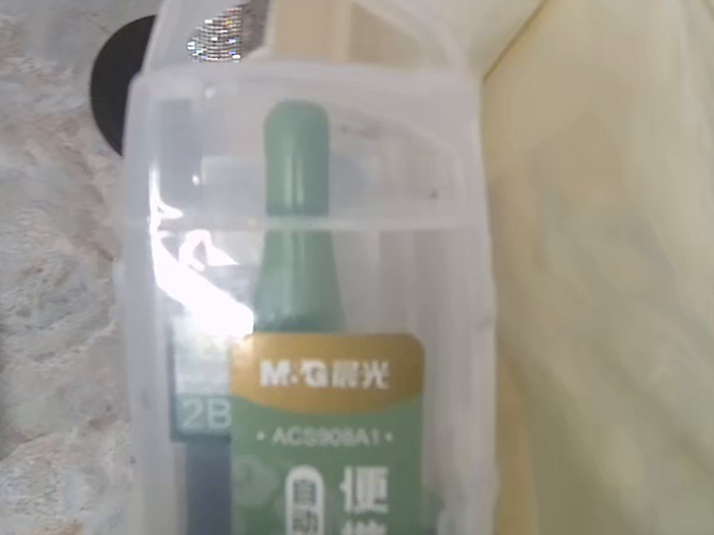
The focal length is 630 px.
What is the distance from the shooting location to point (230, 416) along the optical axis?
6.7cm

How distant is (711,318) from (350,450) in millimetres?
251

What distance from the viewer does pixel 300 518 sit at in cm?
6.7

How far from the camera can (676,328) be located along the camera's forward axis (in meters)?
0.284

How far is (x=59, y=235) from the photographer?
0.404 metres

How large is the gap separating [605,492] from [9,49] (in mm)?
461

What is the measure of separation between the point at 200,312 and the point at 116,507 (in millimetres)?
352

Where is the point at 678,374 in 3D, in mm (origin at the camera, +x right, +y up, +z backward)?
(143, -45, -293)

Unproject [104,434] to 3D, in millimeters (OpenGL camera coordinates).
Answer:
(-156, -95, -380)

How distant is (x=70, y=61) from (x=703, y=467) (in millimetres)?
445

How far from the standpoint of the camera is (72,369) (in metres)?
0.385

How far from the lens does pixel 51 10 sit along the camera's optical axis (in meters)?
0.444

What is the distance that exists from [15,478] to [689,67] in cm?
39.3

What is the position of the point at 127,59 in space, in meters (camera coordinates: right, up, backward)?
(-0.163, 0.137, -0.429)

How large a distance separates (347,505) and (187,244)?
0.032m

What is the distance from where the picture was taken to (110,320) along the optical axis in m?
0.400

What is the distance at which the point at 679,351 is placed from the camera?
287 mm

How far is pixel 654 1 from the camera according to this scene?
0.246 m
